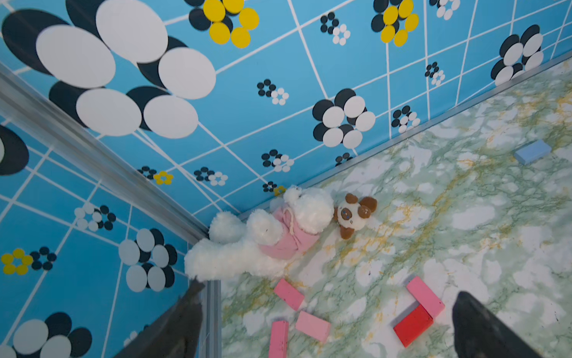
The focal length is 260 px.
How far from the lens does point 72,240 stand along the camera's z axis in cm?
45.8

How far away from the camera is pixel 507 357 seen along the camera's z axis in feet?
0.207

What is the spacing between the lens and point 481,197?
1.581 feet

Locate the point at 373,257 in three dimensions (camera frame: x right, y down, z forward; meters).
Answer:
(0.181, 0.149, 0.518)

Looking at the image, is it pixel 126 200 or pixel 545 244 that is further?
pixel 126 200

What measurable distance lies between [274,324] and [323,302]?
9.9cm

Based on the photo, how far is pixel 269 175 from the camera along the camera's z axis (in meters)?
0.690

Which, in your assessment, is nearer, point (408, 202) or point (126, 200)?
point (408, 202)

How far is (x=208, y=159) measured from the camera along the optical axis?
2.002 feet

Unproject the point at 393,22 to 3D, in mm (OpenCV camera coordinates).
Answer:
(221, -300, 483)

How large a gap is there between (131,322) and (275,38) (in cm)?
52.7

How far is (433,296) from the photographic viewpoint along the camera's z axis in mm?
427

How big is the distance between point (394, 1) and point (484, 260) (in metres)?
0.485

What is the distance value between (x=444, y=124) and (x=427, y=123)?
0.044 meters

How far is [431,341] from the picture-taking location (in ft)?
1.333

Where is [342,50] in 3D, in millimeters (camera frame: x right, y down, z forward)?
(116, -248, 502)

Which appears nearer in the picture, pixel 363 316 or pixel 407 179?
pixel 363 316

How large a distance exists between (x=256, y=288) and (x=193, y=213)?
0.257 metres

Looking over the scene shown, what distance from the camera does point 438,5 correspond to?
1.556ft

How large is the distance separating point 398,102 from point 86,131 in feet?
2.160

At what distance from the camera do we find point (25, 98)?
1.444 feet
